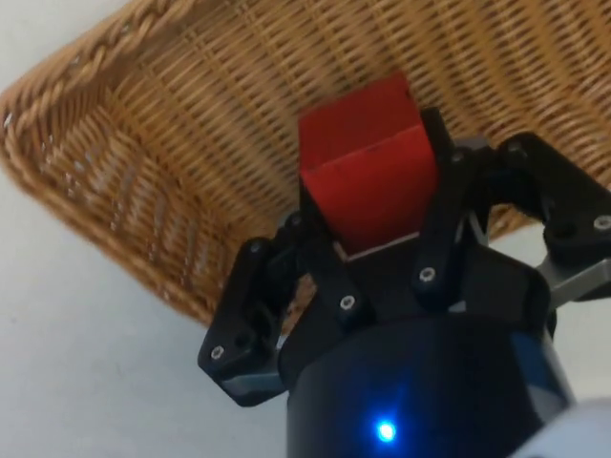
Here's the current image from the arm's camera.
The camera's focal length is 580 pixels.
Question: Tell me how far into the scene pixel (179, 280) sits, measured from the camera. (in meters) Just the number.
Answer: 0.314

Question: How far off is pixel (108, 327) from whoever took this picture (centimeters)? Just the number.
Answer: 42.1

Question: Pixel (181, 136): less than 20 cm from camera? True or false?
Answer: false

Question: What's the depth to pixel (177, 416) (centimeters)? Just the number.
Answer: 49.8

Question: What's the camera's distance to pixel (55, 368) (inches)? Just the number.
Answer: 17.6

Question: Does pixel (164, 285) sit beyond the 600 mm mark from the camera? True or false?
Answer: false

